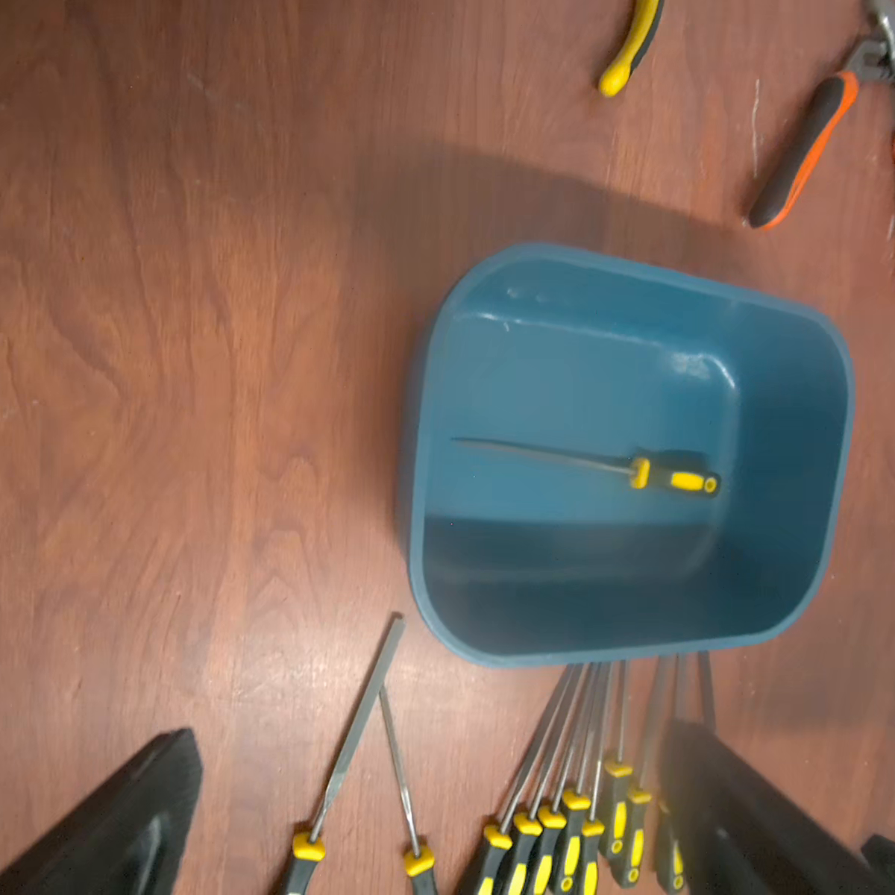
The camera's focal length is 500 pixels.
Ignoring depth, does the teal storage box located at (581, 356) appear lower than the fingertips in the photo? No.
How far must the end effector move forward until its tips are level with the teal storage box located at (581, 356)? 21.3 cm.
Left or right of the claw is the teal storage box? Right.
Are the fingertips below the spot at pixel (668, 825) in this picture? No.
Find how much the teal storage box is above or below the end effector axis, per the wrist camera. 1.0 cm up.
